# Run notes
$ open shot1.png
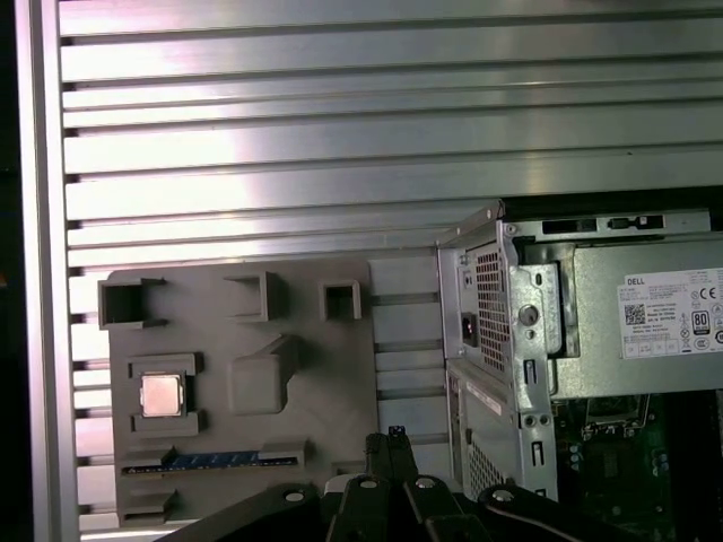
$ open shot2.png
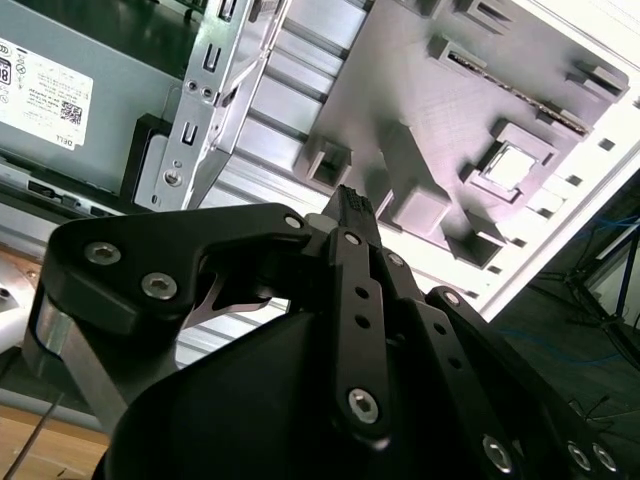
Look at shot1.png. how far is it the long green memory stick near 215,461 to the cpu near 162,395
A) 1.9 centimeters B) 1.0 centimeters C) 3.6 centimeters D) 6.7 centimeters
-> D
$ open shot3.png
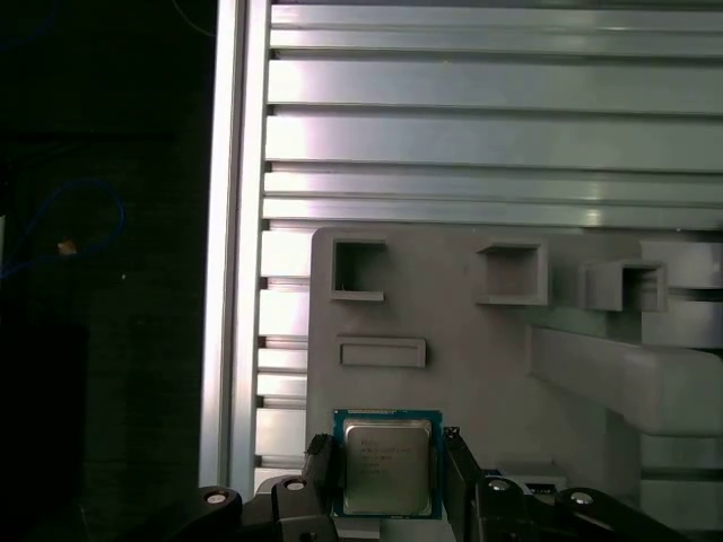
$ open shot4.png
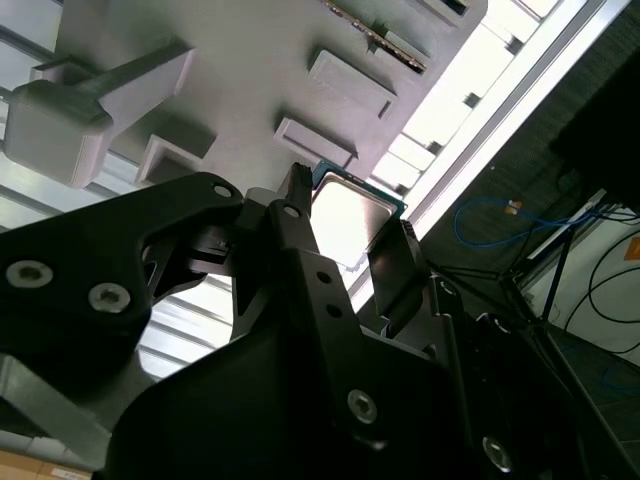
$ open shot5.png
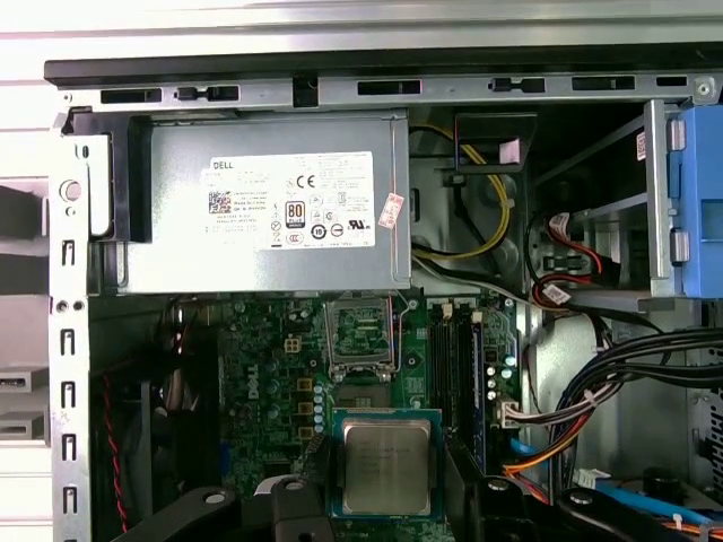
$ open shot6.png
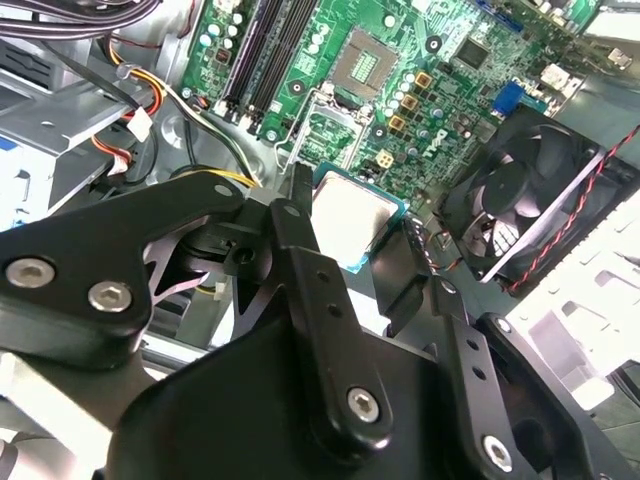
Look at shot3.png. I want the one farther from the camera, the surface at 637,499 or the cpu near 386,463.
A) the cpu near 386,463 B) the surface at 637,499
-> B
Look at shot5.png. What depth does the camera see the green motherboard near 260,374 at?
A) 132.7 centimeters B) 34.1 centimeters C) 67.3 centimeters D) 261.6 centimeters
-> B
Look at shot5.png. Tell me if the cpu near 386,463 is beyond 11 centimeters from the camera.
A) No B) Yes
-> B
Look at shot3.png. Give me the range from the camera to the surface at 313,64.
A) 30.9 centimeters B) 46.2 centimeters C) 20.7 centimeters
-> A
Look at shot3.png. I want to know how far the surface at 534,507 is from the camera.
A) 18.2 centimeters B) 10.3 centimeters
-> B
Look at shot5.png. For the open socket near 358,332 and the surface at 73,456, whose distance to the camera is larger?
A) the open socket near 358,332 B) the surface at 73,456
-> A
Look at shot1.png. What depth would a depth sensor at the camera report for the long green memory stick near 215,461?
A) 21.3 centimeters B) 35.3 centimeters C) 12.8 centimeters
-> B
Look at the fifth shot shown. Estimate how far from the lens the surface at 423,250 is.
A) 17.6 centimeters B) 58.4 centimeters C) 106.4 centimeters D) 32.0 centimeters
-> D
